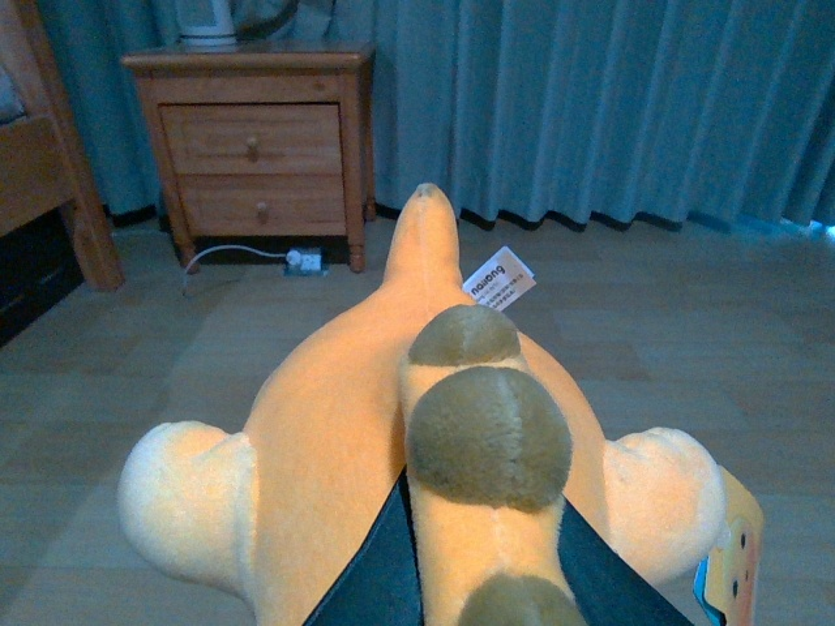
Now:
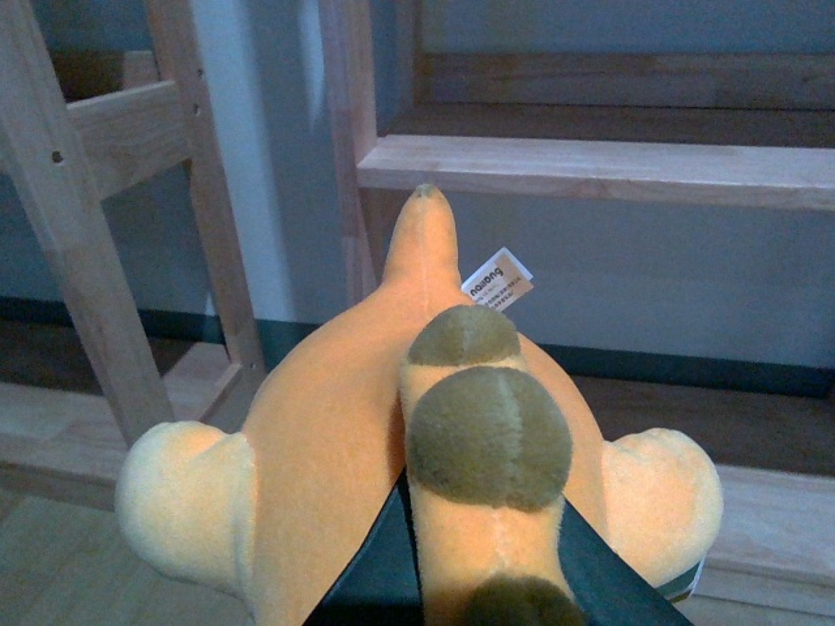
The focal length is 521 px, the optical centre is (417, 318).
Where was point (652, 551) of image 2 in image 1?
[653, 550]
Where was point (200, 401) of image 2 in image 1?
[201, 401]
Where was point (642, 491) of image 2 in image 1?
[644, 490]
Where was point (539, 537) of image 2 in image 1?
on the gripper
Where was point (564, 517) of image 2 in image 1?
on the gripper
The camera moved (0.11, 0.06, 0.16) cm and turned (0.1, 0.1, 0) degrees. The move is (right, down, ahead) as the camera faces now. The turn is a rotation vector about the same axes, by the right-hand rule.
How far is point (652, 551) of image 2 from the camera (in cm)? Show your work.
Same point in image 1: (653, 550)
Lens distortion: small
With the camera's turn undone = (653, 550) rotated by (-0.1, -0.1, 0) degrees = (652, 551)
Parallax in x = 652 - 652 = 0 px, too small to triangulate
Depth by eye ~ 14.6 cm
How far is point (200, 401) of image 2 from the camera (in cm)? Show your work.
Same point in image 1: (201, 401)
Lens distortion: small
With the camera's turn undone = (201, 401) rotated by (-0.1, -0.1, 0) degrees = (200, 402)
Parallax in y = 402 - 401 = 1 px, too small to triangulate
Depth by eye ~ 72.7 cm
